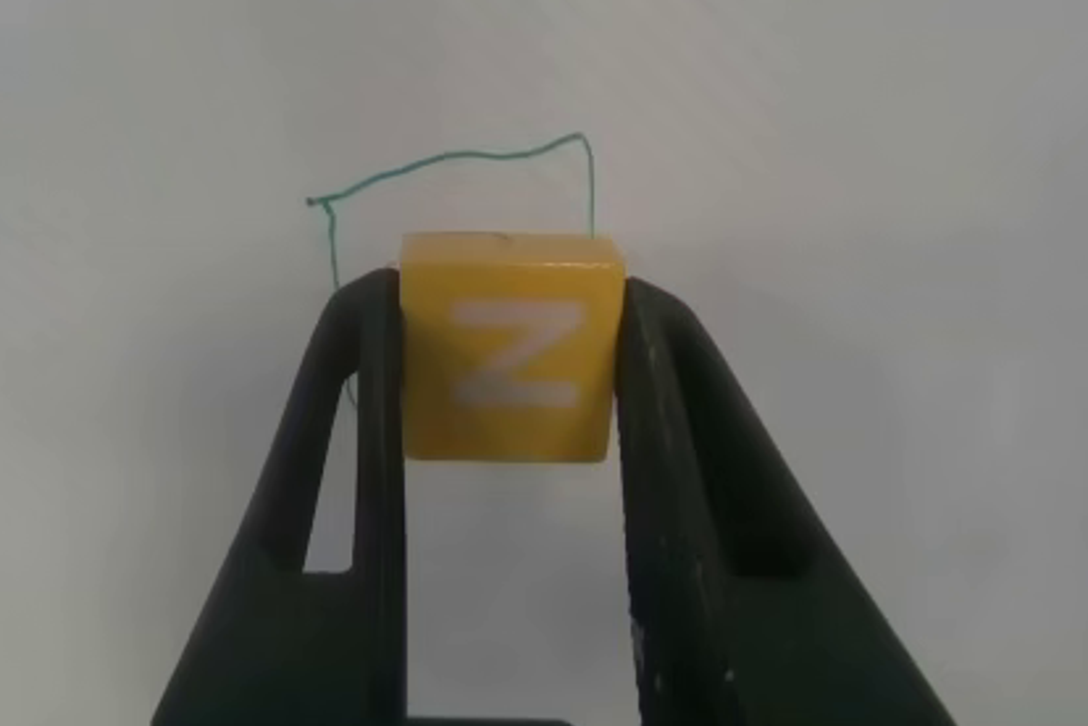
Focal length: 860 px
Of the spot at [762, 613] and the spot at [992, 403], the spot at [762, 613] is higher.
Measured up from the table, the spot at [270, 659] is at four inches.
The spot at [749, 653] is four inches above the table.
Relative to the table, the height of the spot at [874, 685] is four inches.
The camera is six inches above the table.
